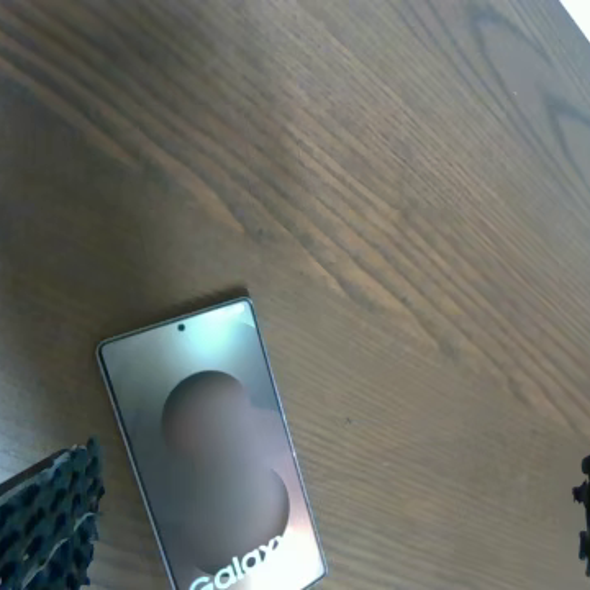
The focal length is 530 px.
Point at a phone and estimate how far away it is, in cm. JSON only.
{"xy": [187, 374], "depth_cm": 25.5}
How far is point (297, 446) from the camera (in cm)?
30.0
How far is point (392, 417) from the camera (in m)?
0.343
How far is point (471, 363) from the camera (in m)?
0.390
